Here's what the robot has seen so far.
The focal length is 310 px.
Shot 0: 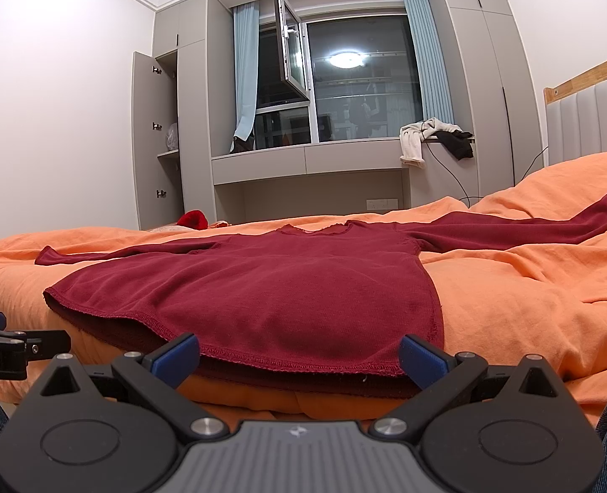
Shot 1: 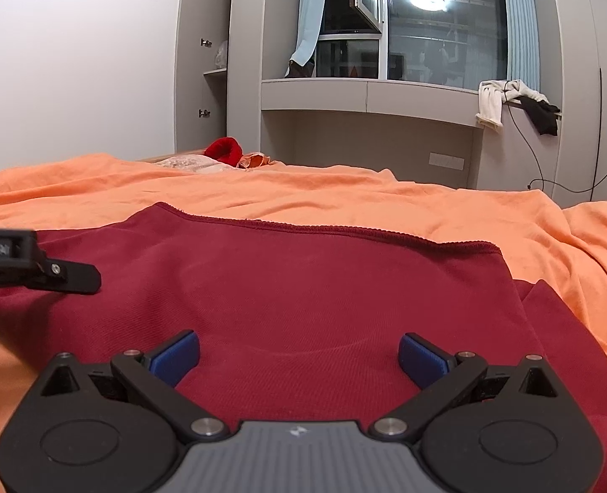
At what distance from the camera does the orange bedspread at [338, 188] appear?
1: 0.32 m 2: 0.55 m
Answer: 2
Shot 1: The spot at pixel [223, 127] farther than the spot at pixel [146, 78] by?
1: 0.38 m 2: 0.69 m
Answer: 2
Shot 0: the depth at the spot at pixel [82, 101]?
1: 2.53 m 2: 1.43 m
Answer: 2
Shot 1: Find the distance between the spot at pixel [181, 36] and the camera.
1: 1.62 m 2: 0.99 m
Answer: 1
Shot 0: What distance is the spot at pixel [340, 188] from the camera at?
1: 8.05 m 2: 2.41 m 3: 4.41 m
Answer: 2
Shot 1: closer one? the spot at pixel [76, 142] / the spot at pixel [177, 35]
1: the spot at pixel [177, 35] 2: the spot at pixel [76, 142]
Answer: 2
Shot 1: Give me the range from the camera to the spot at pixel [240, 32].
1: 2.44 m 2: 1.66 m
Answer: 2
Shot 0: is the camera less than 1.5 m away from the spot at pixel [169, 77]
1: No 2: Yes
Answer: 1
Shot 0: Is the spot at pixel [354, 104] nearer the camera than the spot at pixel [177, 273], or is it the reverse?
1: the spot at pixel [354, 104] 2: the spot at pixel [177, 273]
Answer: 2
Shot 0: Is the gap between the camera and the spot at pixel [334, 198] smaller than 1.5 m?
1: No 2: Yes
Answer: 1
